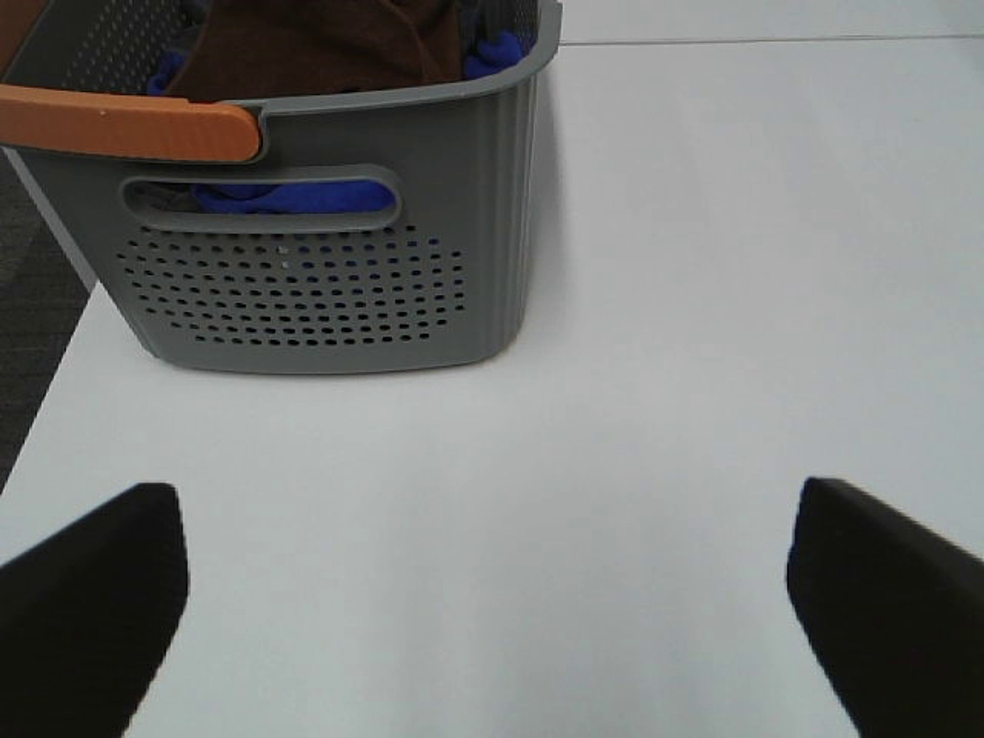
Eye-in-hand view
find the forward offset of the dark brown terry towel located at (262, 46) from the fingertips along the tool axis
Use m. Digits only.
0.403
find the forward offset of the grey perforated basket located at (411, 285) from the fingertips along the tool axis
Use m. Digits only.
0.267
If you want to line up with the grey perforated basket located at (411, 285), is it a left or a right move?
left
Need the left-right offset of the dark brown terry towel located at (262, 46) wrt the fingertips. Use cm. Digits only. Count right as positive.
-13.4
